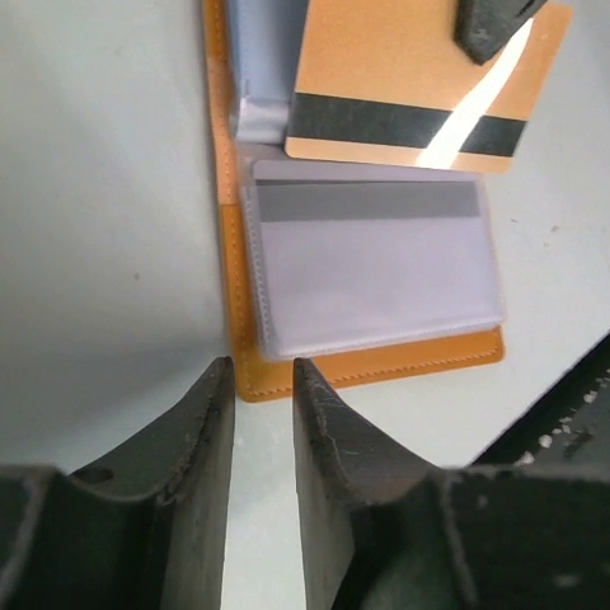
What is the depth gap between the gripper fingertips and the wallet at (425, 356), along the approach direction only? Around 2.6 cm
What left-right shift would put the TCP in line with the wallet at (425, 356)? Right: 5.6 cm
